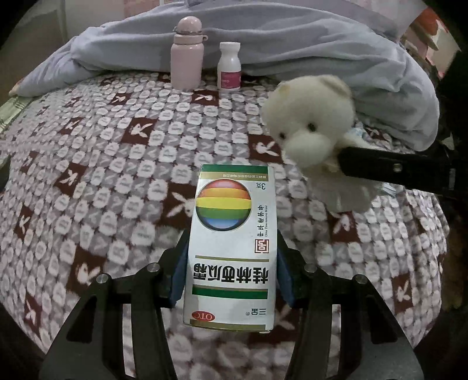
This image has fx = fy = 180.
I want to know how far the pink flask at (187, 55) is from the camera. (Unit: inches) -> About 10.5 inches from the camera.
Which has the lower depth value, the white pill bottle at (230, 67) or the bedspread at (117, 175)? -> The bedspread sits closer.
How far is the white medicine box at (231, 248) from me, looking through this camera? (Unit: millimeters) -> It's about 95 millimeters away.
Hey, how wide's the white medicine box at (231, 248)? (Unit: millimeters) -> Somewhere near 49 millimeters.
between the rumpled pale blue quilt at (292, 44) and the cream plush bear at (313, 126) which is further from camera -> The more distant is the rumpled pale blue quilt.
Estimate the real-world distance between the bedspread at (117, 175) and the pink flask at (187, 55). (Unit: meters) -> 0.257 meters or so.
